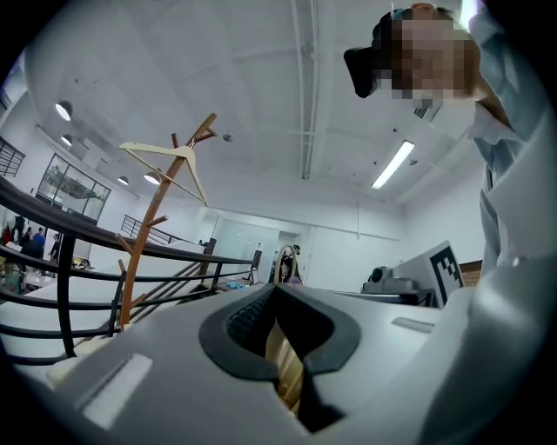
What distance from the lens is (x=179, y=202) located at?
3843mm

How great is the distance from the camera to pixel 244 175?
346.1 centimetres

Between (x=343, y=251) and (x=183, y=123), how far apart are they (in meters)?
4.911

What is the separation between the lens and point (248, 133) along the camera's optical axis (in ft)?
8.205

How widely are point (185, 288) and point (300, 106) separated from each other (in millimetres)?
3949

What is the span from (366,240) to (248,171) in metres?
3.569

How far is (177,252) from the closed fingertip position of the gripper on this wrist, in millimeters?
1033

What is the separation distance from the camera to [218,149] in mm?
3106

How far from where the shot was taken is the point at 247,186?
335.5 centimetres

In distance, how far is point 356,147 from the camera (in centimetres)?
215.4

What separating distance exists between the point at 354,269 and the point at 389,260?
3.377 feet

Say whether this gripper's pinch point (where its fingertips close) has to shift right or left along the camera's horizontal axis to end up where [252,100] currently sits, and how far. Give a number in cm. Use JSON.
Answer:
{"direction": "left", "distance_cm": 41.3}

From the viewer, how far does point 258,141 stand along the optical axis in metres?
2.664

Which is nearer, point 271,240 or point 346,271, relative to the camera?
point 346,271

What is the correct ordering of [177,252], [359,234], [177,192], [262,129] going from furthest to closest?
[177,192], [359,234], [262,129], [177,252]

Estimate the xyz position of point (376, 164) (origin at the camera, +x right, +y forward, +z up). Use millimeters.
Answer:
(2179, 2335, 1201)

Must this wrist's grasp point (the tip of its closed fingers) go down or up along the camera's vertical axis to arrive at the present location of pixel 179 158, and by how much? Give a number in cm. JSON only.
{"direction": "up", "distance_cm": 28.8}

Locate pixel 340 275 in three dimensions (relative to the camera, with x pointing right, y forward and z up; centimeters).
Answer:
(147.1, 269.2, -129.0)

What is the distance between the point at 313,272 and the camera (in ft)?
9.142

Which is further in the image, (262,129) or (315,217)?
(315,217)

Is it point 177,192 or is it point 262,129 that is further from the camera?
point 177,192

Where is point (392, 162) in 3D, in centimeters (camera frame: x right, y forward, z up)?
(185.3, 158.7, 90.4)

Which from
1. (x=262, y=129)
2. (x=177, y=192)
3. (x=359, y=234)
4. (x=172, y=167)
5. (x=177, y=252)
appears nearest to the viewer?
(x=172, y=167)

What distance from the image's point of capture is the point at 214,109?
2004 mm

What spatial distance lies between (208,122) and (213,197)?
3.191 meters

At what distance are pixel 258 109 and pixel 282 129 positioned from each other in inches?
22.89

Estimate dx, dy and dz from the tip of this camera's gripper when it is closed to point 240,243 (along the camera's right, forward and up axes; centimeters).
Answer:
(-128.3, 446.5, -81.4)
